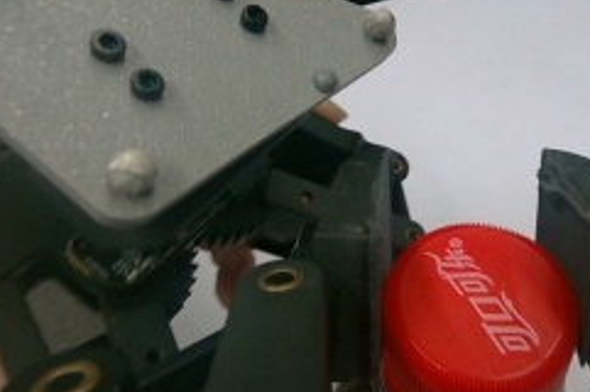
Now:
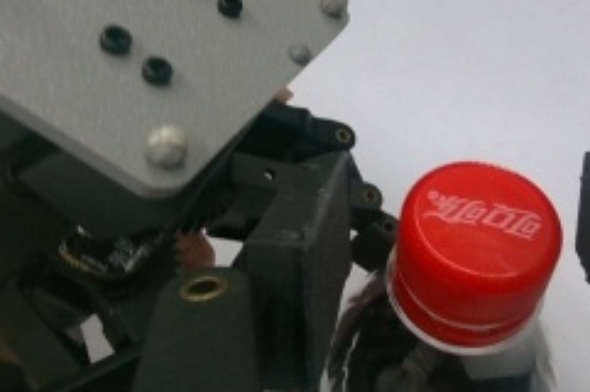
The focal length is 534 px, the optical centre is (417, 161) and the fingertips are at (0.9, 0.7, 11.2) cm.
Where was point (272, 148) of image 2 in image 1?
[314, 169]
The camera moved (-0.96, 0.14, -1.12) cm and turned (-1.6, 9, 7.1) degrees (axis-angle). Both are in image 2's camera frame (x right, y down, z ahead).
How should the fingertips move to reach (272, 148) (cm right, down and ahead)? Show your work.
In image 1: (314, 169)
Lens distortion: small
Corrected for the turn = (314, 169) rotated by (1.6, -9, -7.1) degrees = (225, 173)
Shift in x = 225 - 272 = -47 px
Pixels from centre = 225 - 417 = -192 px
Depth = (focal length × move right - pixels from centre × move ahead) / shift = (534 × (-0.96) - (-192) × (-1.12)) / (-47) = (-512.64 - 215.04) / (-47) = -727.68 / (-47) = 15.5 cm
Right of the camera = (x - centre x) × depth / focal length = (272 - 417) × 15.5 / 534 = -4.2 cm
Down from the camera = (y - centre y) × depth / focal length = (148 - 161) × 15.5 / 534 = -0.4 cm
From the fingertips = (right, down, depth) - fingertips = (-4.2, -0.4, 15.5) - (0.9, 0.7, 11.2) = (-5.1, -1.1, 4.3) cm
Is that point where the fingertips would close? no
